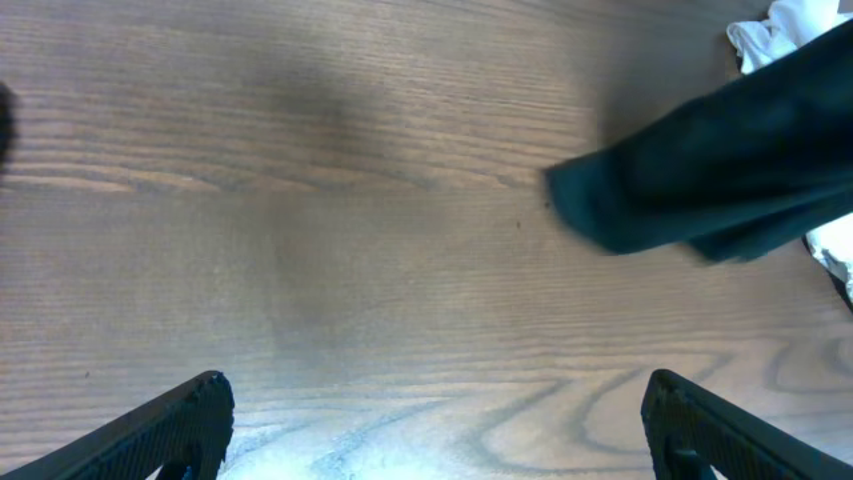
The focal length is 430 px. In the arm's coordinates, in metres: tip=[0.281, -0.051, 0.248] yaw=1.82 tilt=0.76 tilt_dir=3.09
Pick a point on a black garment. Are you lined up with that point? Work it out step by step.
Black garment: at (703, 204)
Where the gripper would land if it went straight down: (336, 365)
Offset right in the image ≈ 0.302 m
Offset up in the image ≈ 0.139 m
Image right, in the arm's axes = (cos(yaw), sin(yaw)) = (cos(1.82), sin(1.82)) = (-0.247, 0.969)
Image up, in the arm's axes = (-sin(yaw), cos(yaw)) = (-0.969, -0.247)
Move = offset right · image right + offset up · image up = 0.302 · (-0.247, 0.969) + 0.139 · (-0.969, -0.247) = (-0.209, 0.258) m
Target = tip + move = (0.281, -0.051) + (-0.209, 0.258) = (0.072, 0.207) m
Distance to move = √((-0.209)² + 0.258²) = 0.332 m
Lined up (within 0.02 m)? 0.332 ≥ 0.02, so no
